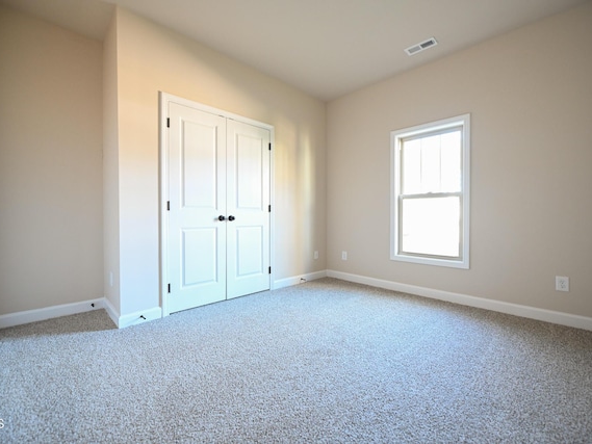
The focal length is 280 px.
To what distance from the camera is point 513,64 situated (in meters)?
2.72

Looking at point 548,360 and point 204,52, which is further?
point 204,52

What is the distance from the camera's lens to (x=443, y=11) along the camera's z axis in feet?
8.16

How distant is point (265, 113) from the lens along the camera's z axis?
3722mm

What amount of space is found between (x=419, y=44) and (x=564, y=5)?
1.16 meters

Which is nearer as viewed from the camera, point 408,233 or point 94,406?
point 94,406

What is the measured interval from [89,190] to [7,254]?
0.86 meters

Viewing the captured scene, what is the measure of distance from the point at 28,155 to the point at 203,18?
2078 millimetres

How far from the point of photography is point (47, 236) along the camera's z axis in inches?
109

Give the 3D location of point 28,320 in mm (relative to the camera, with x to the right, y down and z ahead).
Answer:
(-2468, 913, 2653)

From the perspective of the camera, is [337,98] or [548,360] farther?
[337,98]

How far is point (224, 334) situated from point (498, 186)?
3.03 meters

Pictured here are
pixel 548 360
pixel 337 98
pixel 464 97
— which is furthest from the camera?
pixel 337 98

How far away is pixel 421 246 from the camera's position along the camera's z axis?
3.55 meters

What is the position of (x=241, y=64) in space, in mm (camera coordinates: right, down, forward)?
(-658, -1923, 3445)

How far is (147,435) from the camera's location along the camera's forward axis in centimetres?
127

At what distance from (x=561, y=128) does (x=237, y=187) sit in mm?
3268

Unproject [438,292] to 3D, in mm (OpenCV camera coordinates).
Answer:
(1698, 840, 3291)

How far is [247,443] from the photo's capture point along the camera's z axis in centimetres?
121

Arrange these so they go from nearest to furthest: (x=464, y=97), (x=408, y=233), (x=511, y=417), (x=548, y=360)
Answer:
1. (x=511, y=417)
2. (x=548, y=360)
3. (x=464, y=97)
4. (x=408, y=233)

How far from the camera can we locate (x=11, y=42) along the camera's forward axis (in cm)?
257

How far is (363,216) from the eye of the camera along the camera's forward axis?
160 inches

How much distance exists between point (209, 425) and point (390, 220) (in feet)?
10.2
